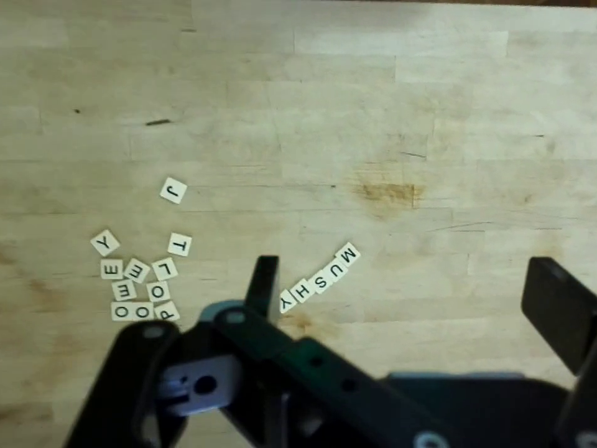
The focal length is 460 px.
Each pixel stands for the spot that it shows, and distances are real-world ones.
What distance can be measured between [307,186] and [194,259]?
4.95 inches

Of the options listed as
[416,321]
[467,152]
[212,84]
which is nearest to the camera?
[212,84]

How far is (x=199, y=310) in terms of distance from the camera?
0.444 meters

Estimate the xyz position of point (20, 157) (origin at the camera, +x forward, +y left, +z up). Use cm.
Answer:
(40.3, 24.0, 5.7)

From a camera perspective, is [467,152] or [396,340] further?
[396,340]

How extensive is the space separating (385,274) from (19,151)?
34.8 cm

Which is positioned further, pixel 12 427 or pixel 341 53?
pixel 12 427

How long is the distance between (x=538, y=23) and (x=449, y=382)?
0.425 meters

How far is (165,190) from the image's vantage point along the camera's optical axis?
41.6 centimetres

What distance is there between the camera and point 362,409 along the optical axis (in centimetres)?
7.6

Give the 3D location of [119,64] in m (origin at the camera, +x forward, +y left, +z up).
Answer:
(0.393, 0.152, 0.135)

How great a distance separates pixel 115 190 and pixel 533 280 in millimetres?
361

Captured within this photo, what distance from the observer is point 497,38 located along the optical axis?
0.408 metres

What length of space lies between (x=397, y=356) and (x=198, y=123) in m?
0.303

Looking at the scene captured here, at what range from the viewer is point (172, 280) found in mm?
436

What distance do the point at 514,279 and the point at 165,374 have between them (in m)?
0.440

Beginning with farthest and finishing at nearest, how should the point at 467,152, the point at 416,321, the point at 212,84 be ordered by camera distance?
the point at 416,321 > the point at 467,152 > the point at 212,84

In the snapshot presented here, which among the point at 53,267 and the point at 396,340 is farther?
the point at 396,340

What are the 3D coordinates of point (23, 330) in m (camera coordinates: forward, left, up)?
(0.435, 0.256, -0.099)

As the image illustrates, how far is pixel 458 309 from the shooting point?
0.463 meters

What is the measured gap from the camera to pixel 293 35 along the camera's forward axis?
0.397 meters

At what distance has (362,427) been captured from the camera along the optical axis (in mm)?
72

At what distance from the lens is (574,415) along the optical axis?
0.237 feet
